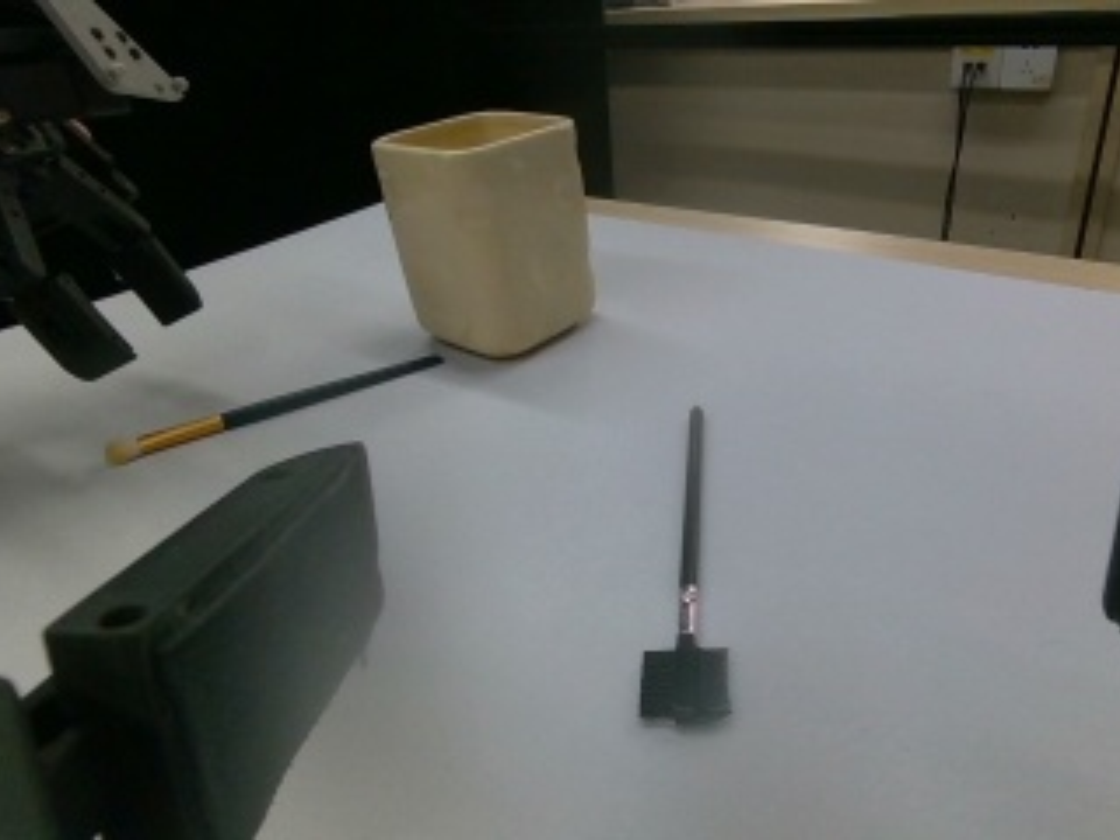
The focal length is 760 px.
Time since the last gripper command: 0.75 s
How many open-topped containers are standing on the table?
Just one
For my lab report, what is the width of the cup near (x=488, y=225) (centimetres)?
10.0 cm
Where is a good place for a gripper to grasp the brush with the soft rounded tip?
By its dark handle
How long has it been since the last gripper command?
It has been 0.75 s since the last gripper command.
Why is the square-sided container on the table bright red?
It isn't red; the container is a cream or beige colour.
